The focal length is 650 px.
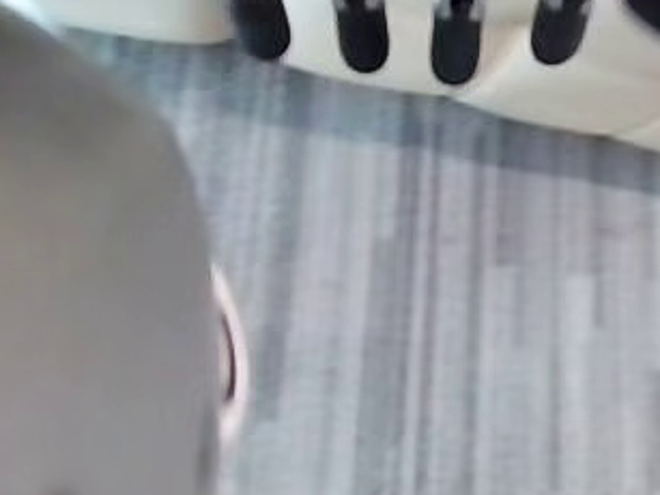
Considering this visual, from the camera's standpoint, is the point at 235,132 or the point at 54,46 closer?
the point at 54,46

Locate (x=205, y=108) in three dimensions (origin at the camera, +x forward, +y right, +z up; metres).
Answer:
(0.622, -0.112, 0.128)

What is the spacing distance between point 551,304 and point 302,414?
0.934 ft

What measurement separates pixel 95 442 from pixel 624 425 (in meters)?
0.66

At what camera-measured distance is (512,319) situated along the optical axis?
66.2 centimetres

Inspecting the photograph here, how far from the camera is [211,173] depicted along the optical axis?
0.61 m

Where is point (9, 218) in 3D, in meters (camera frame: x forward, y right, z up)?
(0.138, -0.060, 0.006)

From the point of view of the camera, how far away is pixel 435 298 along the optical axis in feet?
2.12

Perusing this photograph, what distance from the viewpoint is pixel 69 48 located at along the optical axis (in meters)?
0.17

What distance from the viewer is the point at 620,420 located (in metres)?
0.68

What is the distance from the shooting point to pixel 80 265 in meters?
0.15

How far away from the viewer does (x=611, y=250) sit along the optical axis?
2.307 feet

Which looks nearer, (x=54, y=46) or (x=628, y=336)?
(x=54, y=46)

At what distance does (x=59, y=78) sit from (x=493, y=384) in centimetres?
56.6

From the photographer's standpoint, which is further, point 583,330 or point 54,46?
point 583,330

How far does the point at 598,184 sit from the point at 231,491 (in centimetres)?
49.5

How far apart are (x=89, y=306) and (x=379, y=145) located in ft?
1.74

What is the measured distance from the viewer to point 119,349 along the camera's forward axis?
15.8cm

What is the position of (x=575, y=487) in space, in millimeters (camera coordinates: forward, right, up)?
(654, 254, -249)

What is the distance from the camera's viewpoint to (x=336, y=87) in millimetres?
657
